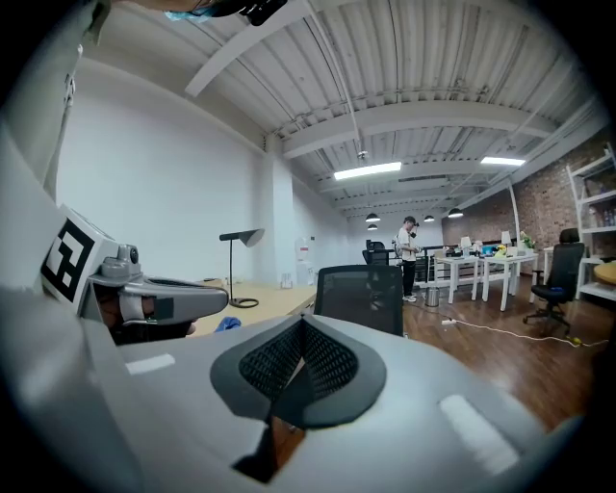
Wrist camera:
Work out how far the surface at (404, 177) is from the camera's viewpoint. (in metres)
around 3.022 m
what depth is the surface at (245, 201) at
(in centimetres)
around 179.5 cm
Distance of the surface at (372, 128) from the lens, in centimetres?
around 156.8 cm
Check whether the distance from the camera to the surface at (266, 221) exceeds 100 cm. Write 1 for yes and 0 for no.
1
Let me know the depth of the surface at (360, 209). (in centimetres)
around 496.7 cm
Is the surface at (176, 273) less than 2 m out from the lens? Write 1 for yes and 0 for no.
1
